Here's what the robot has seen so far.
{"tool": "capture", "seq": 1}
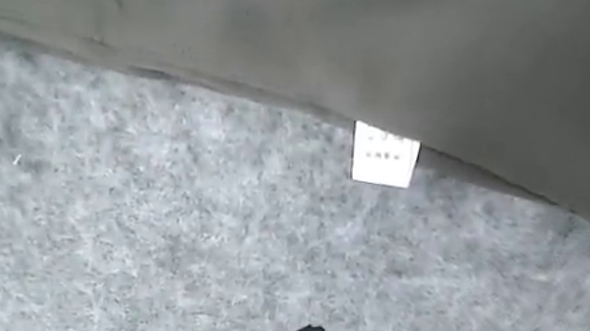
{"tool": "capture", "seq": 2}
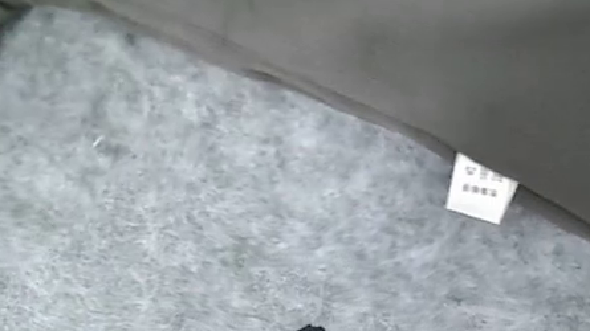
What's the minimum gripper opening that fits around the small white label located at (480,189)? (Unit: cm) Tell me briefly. Probably around 1.6 centimetres.
